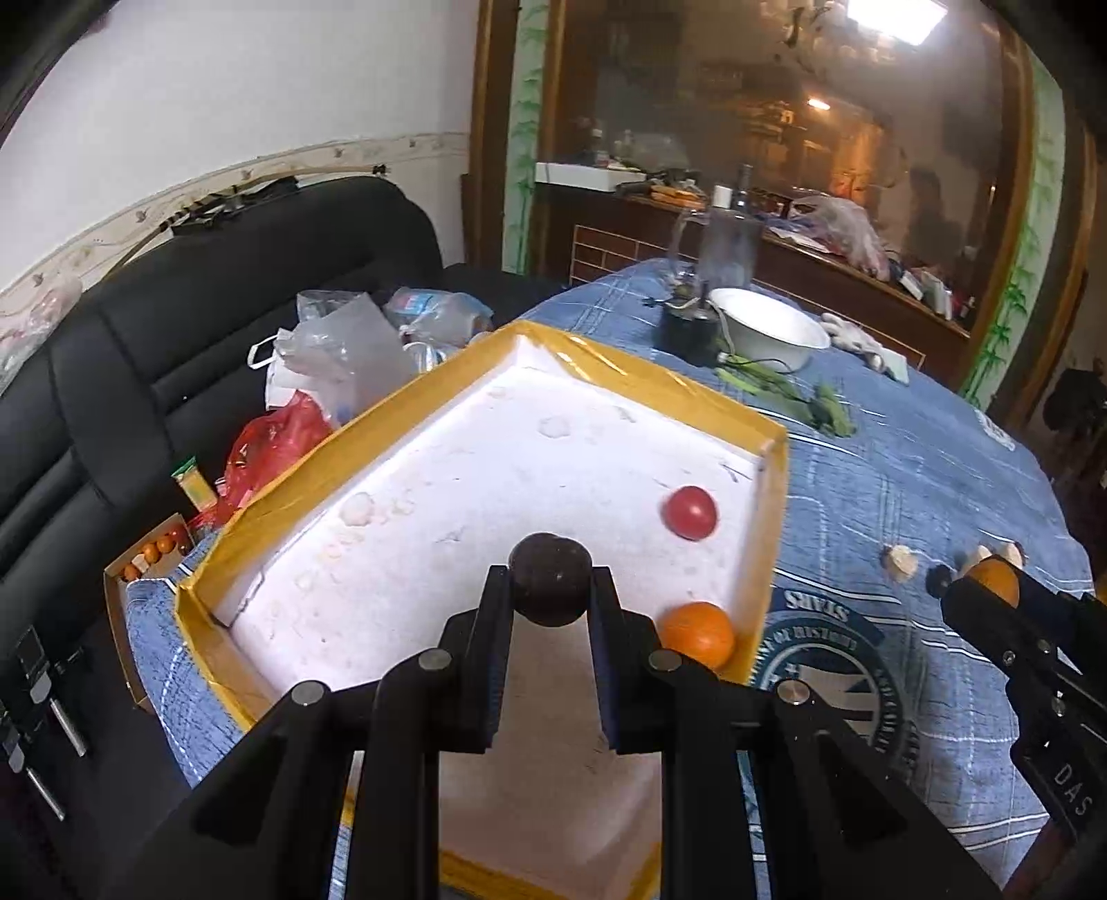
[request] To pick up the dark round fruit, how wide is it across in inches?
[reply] About 0.9 inches.
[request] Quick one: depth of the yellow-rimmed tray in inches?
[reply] About 8.5 inches.
